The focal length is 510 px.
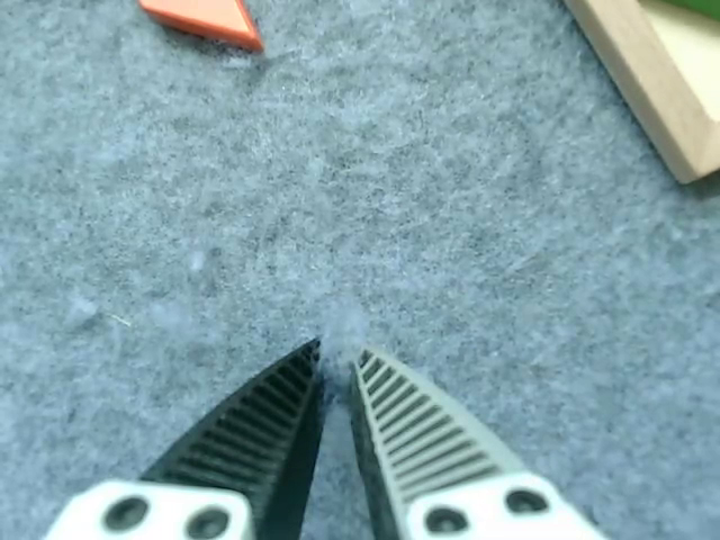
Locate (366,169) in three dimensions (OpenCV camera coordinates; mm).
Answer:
(2, -27, 135)

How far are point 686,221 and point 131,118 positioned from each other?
0.15 m

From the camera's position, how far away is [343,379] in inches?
5.21

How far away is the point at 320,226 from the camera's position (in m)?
0.14

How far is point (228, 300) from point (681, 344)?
0.11m

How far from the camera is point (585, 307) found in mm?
127

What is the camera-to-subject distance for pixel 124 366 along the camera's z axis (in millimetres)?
140

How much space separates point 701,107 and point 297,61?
0.10 meters

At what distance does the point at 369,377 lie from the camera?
113 millimetres

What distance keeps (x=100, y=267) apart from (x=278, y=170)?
5.7cm

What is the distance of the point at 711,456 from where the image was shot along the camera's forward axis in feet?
0.40

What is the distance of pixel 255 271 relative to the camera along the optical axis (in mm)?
137

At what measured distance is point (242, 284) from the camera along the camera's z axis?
137 millimetres

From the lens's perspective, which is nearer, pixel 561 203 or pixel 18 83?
pixel 561 203

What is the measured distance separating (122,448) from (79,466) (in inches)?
0.54

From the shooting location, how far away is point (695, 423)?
0.12 meters

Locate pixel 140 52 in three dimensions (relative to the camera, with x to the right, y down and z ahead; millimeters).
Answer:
(-62, -62, 145)

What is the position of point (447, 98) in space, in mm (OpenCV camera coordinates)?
(23, -45, 133)

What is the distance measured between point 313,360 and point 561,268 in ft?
0.22

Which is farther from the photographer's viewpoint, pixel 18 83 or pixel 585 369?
pixel 18 83
